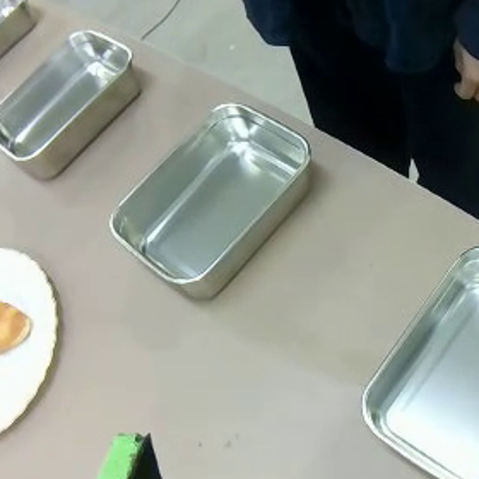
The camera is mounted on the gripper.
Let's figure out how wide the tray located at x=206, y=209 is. 19 cm
